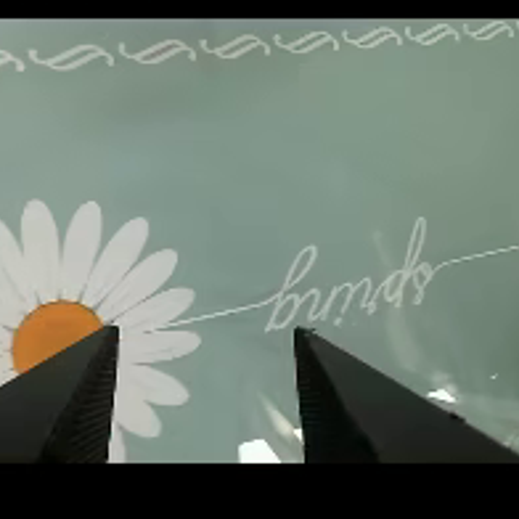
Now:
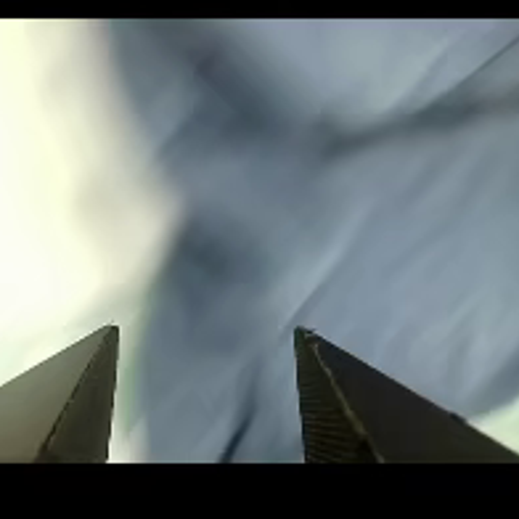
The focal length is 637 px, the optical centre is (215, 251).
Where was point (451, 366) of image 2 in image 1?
[491, 260]
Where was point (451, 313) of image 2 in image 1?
[486, 184]
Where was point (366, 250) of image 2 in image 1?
[368, 63]
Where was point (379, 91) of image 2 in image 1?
out of view
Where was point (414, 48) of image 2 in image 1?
out of view
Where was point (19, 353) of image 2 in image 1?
out of view
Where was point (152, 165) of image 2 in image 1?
out of view
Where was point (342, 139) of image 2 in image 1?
out of view
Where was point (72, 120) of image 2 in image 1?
out of view
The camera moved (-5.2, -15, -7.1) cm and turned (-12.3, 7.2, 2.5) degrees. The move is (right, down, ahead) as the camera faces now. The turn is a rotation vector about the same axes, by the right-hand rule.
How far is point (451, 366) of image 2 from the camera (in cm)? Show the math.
Same point in image 1: (491, 260)
Lens distortion: small
Without the rotation = (491, 260) rotated by (12.3, -7.2, -2.5) degrees = (402, 114)
Parallax in y = 114 - 366 = -252 px
Pixels from centre = 114 - 251 = -137 px
Depth = (focal length * move down - pixels from centre * move ahead) / parallax = (637 * (-15) - (-137) * (-7.1)) / (-252) = (-9555 - 972.7) / (-252) = -10527.7 / (-252) = 41.8 cm
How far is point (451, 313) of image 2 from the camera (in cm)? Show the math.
Same point in image 1: (486, 184)
Lens distortion: small
Without the rotation = (486, 184) rotated by (12.3, -7.2, -2.5) degrees = (400, 36)
Parallax in y = 36 - 313 = -277 px
Pixels from centre = 36 - 251 = -215 px
Depth = (focal length * move down - pixels from centre * move ahead) / parallax = (637 * (-15) - (-215) * (-7.1)) / (-277) = (-9555 - 1526.5) / (-277) = -11081.5 / (-277) = 40.0 cm
